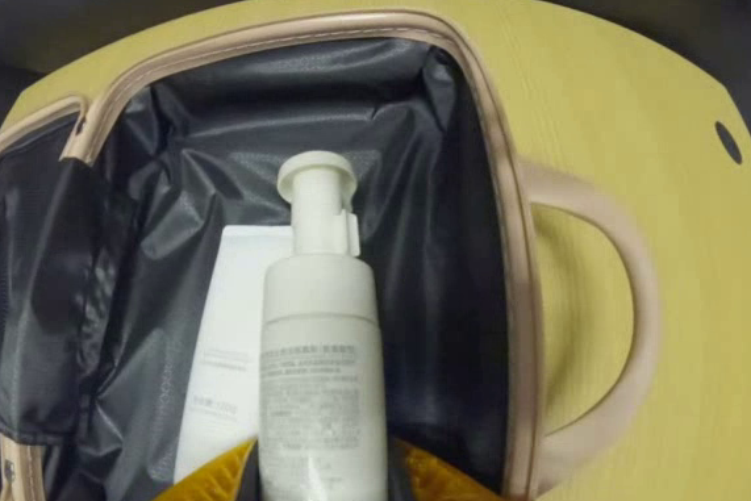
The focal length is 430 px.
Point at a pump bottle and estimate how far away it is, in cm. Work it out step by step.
Position in the image: (321, 387)
Opposite edges: (259, 380), (384, 377)
Span in the image = √((384 - 259)² + (380 - 377)²) = 125 px
True span ≈ 4.0 cm
Depth = focal length · true span / span in the image = 430 · 4.0 / 125 = 13.8 cm
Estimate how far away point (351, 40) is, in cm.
22.2
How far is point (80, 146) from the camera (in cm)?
24.3
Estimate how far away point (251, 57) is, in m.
0.240
